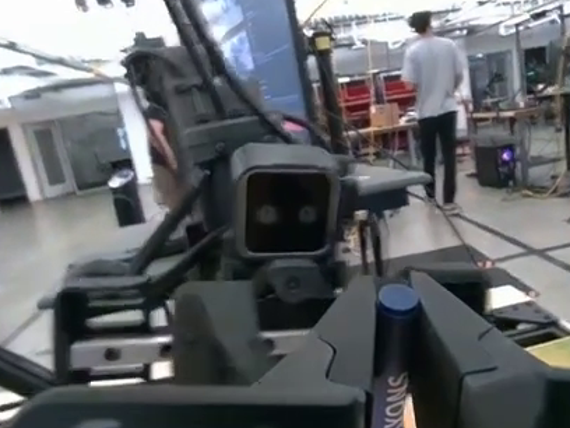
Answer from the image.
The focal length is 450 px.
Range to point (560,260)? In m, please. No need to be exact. 2.7 m
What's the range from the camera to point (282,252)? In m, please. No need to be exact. 0.2 m
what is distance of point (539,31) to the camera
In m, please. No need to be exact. 4.5 m
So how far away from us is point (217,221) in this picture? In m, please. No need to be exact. 0.3 m
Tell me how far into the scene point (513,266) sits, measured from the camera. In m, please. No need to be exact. 2.8 m
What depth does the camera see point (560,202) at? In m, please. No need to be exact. 3.8 m
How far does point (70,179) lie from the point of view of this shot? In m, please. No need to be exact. 5.2 m
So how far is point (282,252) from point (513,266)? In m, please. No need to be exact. 3.0 m
